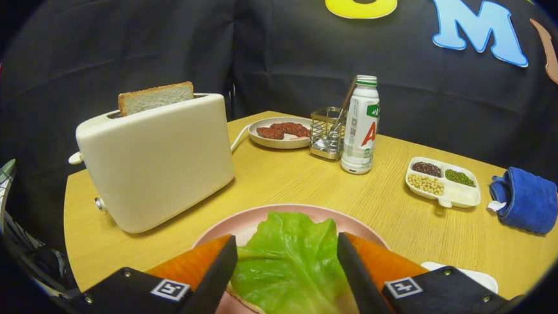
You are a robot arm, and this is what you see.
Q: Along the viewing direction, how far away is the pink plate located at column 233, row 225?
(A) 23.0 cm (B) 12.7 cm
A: (A) 23.0 cm
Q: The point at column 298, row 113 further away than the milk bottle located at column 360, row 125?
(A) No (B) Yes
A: (B) Yes
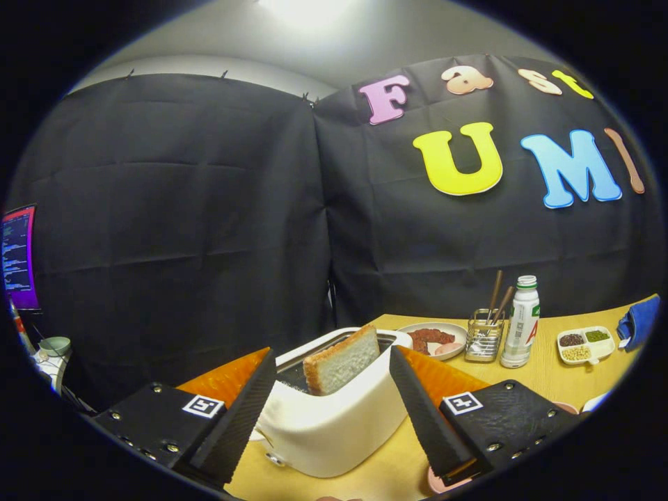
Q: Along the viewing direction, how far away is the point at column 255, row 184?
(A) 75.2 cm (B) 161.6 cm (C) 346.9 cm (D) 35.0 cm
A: (A) 75.2 cm
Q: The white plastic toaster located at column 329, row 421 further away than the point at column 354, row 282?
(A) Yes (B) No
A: (B) No
